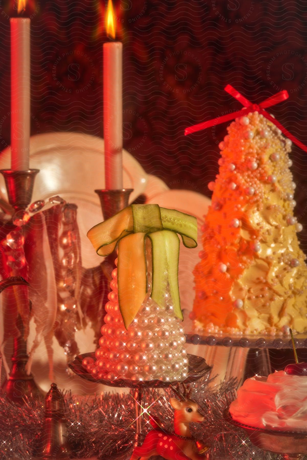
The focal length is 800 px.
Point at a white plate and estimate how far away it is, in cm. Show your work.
Position in the image: (186, 254)
Edges: (182, 190), (190, 310)
Size in pixels = sqrt((190 - 182)**2 + (310 - 190)**2) = 120 px
Physical size ~ 16.2 cm
Distance from the camera = focal length * physical size / size in pixels = 800 * 16.2 / 120 = 108.0 cm
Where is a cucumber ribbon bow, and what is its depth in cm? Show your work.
Position in the image: (135, 253)
Edges: (127, 327), (147, 204)
Size in pixels = sqrt((147 - 127)**2 + (327 - 204)**2) = 125 px
Physical size ~ 12.8 cm
Distance from the camera = focal length * physical size / size in pixels = 800 * 12.8 / 125 = 81.9 cm
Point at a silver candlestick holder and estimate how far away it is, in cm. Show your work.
Position in the image: (113, 201)
Edges: (101, 207), (132, 190)
Size in pixels = sqrt((132 - 101)**2 + (207 - 190)**2) = 35 px
Physical size ~ 4.4 cm
Distance from the camera = focal length * physical size / size in pixels = 800 * 4.4 / 35 = 100.6 cm
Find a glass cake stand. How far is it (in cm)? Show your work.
Position in the image: (140, 386)
Edges: (77, 374), (208, 378)
Size in pixels = sqrt((208 - 77)**2 + (378 - 374)**2) = 131 px
Physical size ~ 13.6 cm
Distance from the camera = focal length * physical size / size in pixels = 800 * 13.6 / 131 = 83.1 cm
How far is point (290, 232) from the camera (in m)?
1.00
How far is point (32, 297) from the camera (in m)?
1.01
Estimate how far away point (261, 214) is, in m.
0.99
